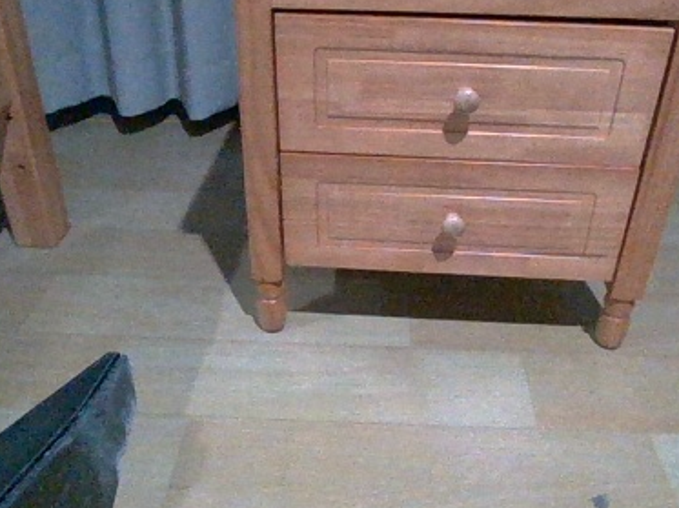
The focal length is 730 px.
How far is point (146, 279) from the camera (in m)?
1.010
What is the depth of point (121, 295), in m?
0.976
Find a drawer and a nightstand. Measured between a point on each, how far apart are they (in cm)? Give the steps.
Drawer: at (486, 90), depth ≈ 68.5 cm
Nightstand: at (477, 48), depth ≈ 66.4 cm
Gap across the image ≈ 3.6 cm
Depth gap = 68.5 - 66.4 = 2.1 cm
Straight-line distance = sqrt(gap across the image^2 + depth gap^2) = sqrt(3.6^2 + 2.1^2) = 4.2 cm
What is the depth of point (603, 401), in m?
0.804
